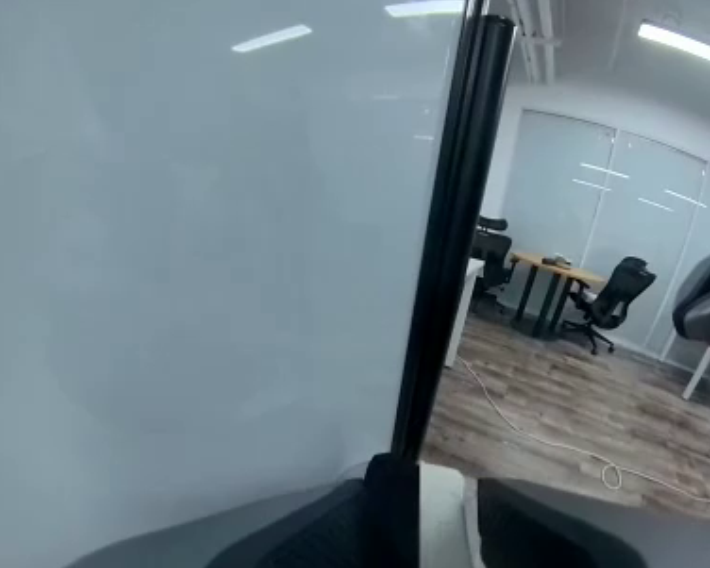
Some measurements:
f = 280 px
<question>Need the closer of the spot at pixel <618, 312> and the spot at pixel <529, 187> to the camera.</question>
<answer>The spot at pixel <618, 312>.</answer>
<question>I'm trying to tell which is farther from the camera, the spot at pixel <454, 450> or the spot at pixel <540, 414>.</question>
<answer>The spot at pixel <540, 414>.</answer>
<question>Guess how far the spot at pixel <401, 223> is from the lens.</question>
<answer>11 cm.</answer>
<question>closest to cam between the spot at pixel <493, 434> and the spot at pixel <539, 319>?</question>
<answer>The spot at pixel <493, 434>.</answer>
